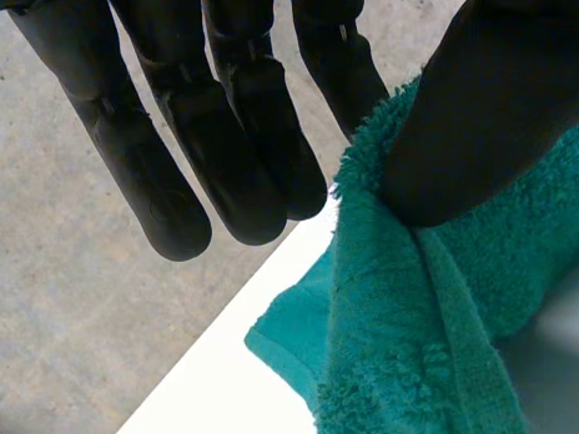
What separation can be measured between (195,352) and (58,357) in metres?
0.170

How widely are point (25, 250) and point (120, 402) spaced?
0.725 feet

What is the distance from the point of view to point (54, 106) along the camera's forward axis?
1.940ft

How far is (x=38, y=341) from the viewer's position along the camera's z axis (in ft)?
1.944

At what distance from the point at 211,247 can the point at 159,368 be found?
0.557ft

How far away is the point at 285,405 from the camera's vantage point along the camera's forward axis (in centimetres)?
29.8

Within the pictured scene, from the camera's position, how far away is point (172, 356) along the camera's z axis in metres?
0.628

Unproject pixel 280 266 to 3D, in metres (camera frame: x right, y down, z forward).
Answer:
(-0.011, 0.058, 0.571)

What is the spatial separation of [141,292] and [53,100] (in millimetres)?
251

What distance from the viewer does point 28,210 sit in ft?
1.927

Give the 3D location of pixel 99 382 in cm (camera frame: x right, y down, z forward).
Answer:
(-23.9, 20.8, 60.9)

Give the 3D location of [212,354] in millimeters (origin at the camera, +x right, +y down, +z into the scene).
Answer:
(-82, 148, 518)

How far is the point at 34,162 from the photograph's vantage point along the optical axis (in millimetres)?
588

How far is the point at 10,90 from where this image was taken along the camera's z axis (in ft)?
1.904

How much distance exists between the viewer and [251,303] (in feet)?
1.801

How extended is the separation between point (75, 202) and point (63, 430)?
285 mm

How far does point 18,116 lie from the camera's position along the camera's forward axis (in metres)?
0.583

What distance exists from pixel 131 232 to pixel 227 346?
20.9cm
